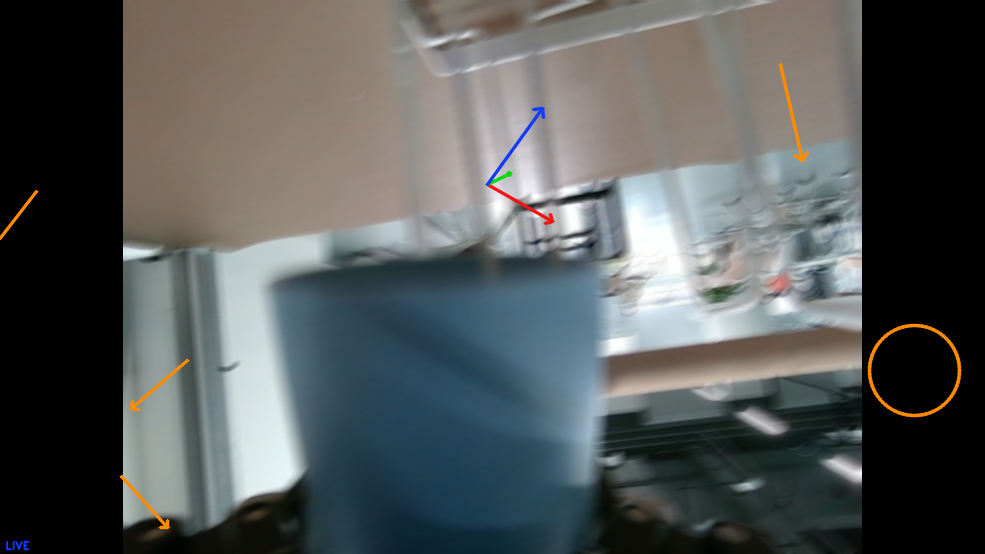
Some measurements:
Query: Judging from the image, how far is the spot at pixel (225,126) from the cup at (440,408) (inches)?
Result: roughly 11.0 in
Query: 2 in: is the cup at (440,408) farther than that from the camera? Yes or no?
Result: yes
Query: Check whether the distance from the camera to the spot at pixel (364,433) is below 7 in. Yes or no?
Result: yes
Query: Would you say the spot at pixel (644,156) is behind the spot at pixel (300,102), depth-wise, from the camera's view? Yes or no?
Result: yes
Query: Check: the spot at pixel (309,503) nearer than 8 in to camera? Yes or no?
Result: yes
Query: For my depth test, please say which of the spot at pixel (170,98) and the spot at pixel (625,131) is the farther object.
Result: the spot at pixel (625,131)
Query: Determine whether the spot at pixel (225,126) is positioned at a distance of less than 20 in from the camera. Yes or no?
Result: yes
